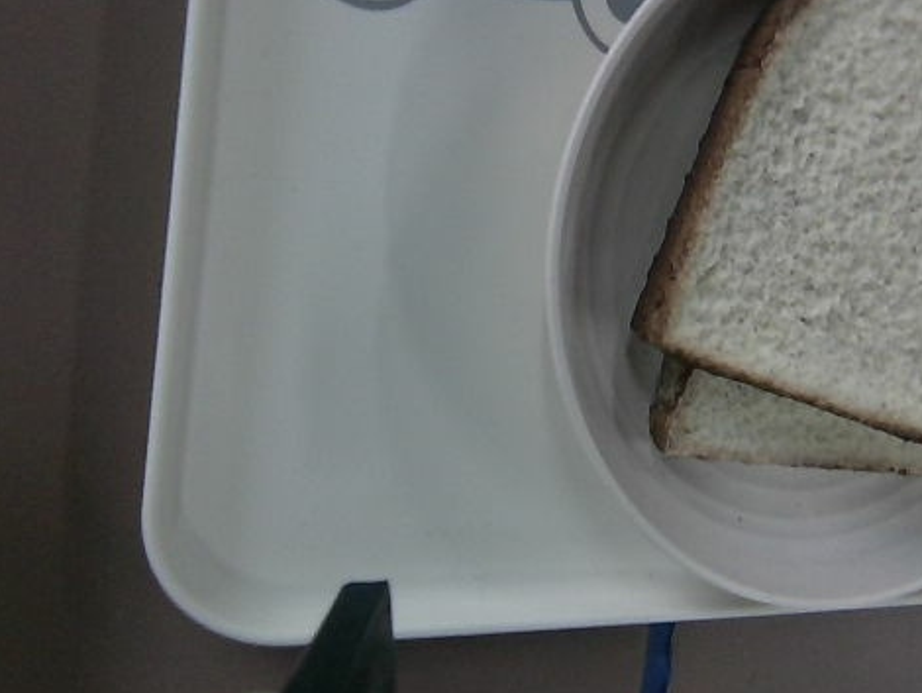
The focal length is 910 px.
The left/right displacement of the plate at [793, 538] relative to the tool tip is 5 centimeters to the right.
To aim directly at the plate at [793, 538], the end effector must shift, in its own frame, down.
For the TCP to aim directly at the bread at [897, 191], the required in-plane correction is 6 centimeters to the right and 7 centimeters up.
